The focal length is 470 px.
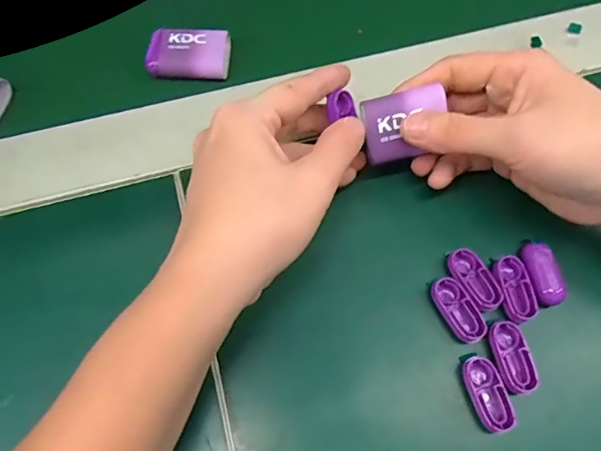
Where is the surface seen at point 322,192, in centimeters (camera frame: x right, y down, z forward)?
(0.9, -1.4, 20.0)

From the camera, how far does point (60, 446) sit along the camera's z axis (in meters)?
0.160

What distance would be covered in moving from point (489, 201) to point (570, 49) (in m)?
0.136

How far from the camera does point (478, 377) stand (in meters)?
0.227

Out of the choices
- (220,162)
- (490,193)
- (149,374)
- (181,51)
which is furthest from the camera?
(181,51)

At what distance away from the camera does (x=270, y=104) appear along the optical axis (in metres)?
0.214

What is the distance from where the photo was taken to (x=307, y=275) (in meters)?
0.268

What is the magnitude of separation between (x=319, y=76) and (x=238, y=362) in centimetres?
14.9

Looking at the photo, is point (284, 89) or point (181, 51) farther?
point (181, 51)

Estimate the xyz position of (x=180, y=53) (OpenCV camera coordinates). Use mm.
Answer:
(-76, -108, 299)

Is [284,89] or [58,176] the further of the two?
[58,176]

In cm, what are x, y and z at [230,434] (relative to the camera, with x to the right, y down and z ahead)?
(-3.3, 9.9, 22.6)

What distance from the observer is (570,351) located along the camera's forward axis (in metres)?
0.251

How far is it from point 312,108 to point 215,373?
0.486ft

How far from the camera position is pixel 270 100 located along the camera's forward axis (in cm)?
21.4

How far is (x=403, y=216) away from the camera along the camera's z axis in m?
0.274

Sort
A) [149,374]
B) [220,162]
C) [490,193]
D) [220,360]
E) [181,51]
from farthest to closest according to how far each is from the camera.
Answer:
1. [181,51]
2. [490,193]
3. [220,360]
4. [220,162]
5. [149,374]

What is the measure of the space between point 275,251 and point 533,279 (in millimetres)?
140

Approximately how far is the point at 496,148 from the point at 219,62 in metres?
0.177

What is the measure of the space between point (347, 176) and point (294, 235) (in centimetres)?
7.9

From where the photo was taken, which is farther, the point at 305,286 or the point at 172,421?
the point at 305,286

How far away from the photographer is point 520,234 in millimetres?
260

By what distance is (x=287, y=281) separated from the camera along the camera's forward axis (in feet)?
0.863
